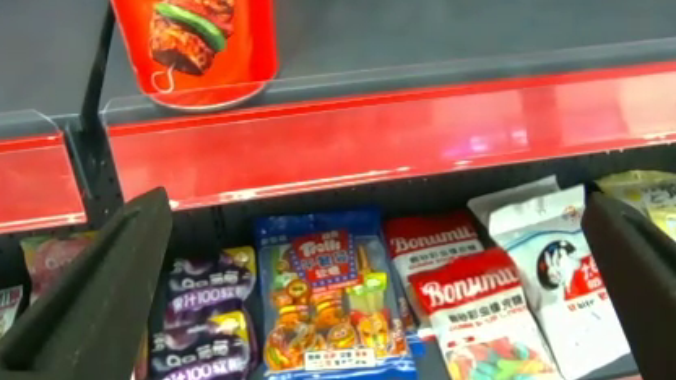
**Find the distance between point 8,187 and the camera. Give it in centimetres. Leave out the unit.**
23

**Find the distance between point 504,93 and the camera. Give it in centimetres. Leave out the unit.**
24

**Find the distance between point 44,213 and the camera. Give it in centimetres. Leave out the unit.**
23

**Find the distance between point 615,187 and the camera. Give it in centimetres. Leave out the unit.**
77

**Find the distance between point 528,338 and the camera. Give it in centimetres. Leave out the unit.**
58

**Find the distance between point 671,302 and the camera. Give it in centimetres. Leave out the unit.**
9

